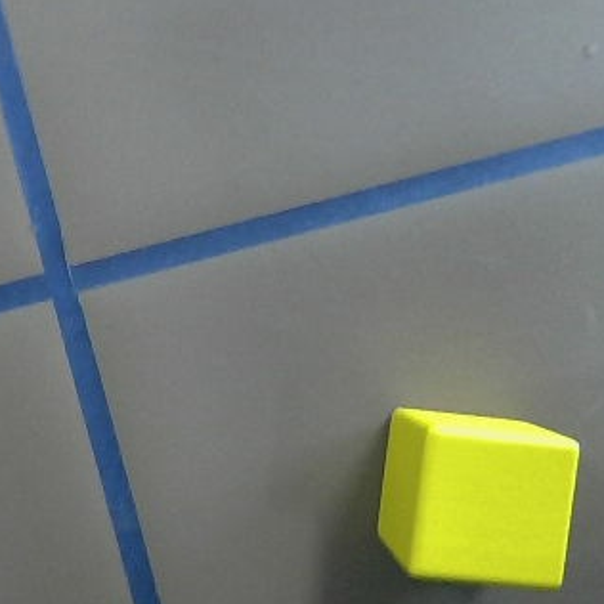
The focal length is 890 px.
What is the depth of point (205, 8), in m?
0.317
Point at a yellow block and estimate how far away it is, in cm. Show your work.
Position in the image: (480, 497)
Edge pixels: (382, 489), (572, 511)
Apparent size = sqrt((572 - 382)^2 + (511 - 489)^2) = 191 px
Actual size: about 6.4 cm
Distance = focal length * actual size / apparent size = 890 * 6.4 / 191 = 29.8 cm
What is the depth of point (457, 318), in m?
0.327
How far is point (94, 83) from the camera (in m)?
0.318
